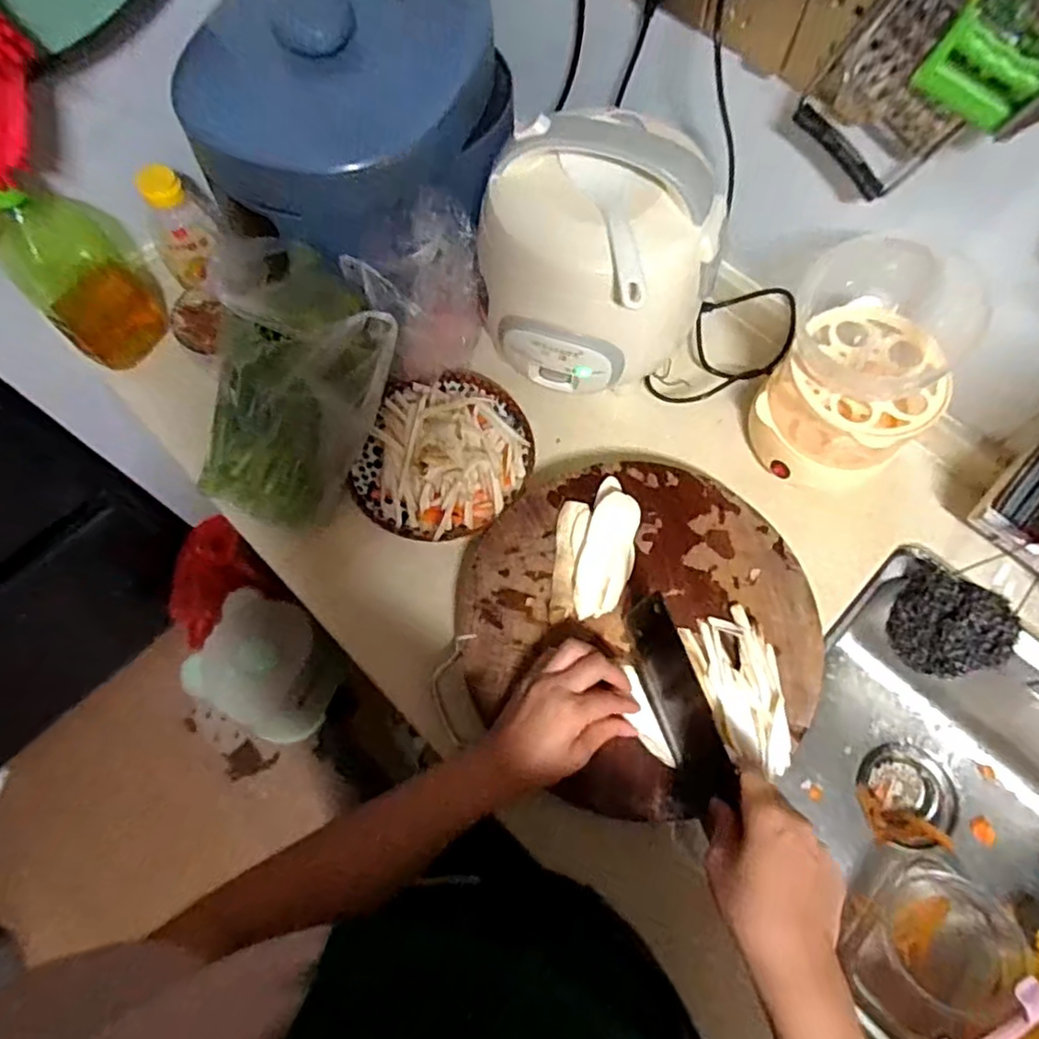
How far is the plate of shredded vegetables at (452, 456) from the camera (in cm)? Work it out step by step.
Edge pixels: (352, 467), (534, 467)
True size ≈ 18.6 cm
Size in pixels = 534 - 352 = 182 px
Focal length ≈ 640 px
Depth = focal length × true size / size in pixels = 640 × 18.6 / 182 = 65.4 cm
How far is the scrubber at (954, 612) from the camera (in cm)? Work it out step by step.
Edge pixels: (893, 601), (1008, 659)
True size ≈ 12.7 cm
Size in pixels = √((1008 - 893)² + (659 - 601)²) = 129 px
Depth = focal length × true size / size in pixels = 640 × 12.7 / 129 = 63.0 cm
